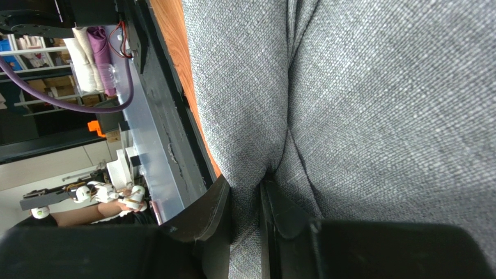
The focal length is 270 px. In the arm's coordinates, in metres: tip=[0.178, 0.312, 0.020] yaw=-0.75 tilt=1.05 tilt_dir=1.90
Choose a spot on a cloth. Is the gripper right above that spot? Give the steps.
Cloth: at (352, 88)
Where the gripper would land: (260, 172)
Offset right in the image ≈ 0.054 m
Offset up in the image ≈ 0.060 m
Image right, in the arm's axes = (cos(yaw), sin(yaw)) = (cos(-0.75), sin(-0.75)) = (0.732, -0.682)
Image up, in the arm's axes = (-sin(yaw), cos(yaw)) = (0.682, 0.732)
Move = offset right × image right + offset up × image up = 0.054 × (0.732, -0.682) + 0.060 × (0.682, 0.732) = (0.080, 0.007) m
Target = tip + move = (0.178, 0.312) + (0.080, 0.007) = (0.258, 0.319) m
Distance to move = √(0.080² + 0.007²) = 0.080 m
Lined up (within 0.02 m)? 0.080 ≥ 0.02, so no
